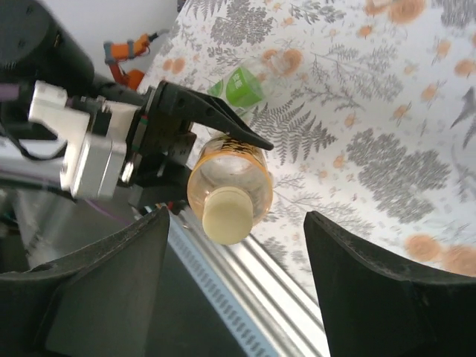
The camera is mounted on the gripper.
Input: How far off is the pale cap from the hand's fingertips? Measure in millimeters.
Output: about 20 millimetres
